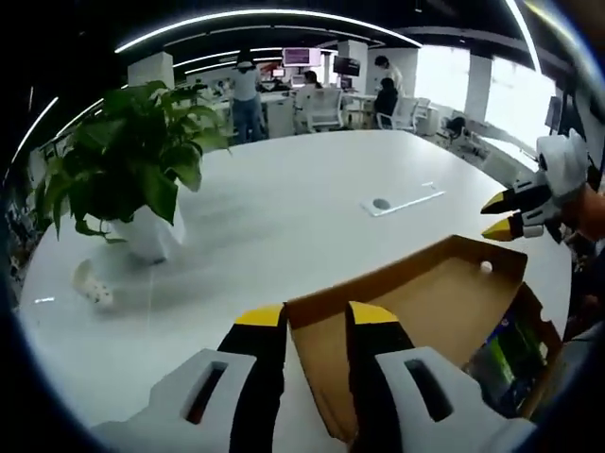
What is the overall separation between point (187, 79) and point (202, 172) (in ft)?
20.74

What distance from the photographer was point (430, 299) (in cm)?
21.1

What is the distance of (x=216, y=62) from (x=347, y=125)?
4654mm

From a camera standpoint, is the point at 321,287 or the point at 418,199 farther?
the point at 418,199

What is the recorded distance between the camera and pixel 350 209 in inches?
16.54

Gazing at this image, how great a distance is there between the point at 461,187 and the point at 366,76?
684.4 centimetres

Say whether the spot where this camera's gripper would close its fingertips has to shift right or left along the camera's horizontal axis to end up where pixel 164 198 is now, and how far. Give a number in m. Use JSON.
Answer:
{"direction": "left", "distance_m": 0.158}

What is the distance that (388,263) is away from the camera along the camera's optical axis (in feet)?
1.01

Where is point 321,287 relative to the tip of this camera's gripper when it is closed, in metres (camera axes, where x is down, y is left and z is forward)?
(0.049, -0.018, 0.153)

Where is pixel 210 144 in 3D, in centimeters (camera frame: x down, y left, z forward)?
(-13.3, 18.1, 31.1)

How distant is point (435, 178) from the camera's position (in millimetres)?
549

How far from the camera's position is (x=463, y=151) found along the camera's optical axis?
3.31 meters

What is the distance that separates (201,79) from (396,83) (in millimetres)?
5410

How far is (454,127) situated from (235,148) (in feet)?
15.52

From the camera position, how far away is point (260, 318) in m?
0.09

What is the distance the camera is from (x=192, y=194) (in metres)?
0.48

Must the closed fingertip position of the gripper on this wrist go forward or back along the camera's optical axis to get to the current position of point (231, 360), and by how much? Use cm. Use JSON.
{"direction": "back", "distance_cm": 6.8}

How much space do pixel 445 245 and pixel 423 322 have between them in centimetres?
15.2

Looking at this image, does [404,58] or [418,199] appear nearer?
[418,199]

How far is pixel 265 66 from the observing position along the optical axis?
4.89 m

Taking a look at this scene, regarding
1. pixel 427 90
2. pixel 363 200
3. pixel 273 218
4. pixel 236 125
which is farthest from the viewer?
pixel 427 90

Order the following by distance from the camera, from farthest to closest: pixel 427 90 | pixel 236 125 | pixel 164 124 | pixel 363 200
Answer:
1. pixel 427 90
2. pixel 236 125
3. pixel 363 200
4. pixel 164 124

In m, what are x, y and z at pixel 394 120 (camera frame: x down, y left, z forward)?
(-1.565, -1.333, 2.720)

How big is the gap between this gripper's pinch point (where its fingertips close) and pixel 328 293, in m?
0.10

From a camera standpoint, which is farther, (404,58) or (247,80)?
(404,58)

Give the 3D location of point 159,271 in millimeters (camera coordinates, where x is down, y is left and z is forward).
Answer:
(97, 278, 281)

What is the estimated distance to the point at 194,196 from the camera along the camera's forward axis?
1.550 feet
